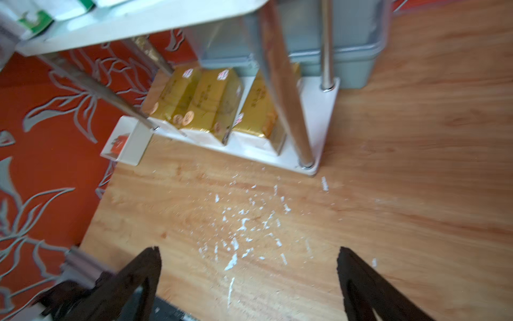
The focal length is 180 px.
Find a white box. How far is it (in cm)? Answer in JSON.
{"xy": [129, 126], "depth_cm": 62.3}
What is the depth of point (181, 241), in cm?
44.8
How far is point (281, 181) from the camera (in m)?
0.406
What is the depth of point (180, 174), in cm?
53.5
